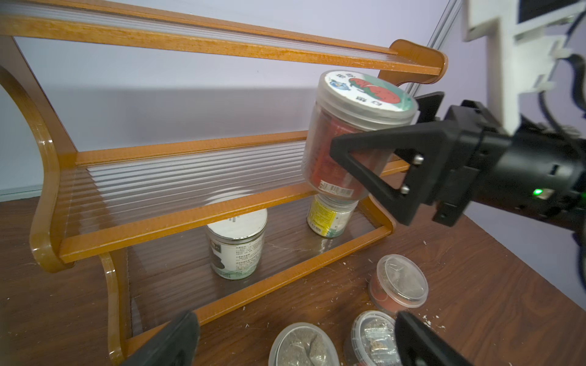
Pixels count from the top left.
Q1. Taking depth into account, what's the distance between the tilted tomato jar located at (365, 95) and pixel (328, 116)? (in inches) Return JSON.
A1. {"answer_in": 1.3}

Q2. Taking depth into account, what's the distance between pixel (189, 267) and pixel (180, 306)? (in inches) Return JSON.
A2. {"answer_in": 2.2}

Q3. Taking depth into account, what's the distance between pixel (159, 111) and pixel (409, 278)? (in inches) Return JSON.
A3. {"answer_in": 21.2}

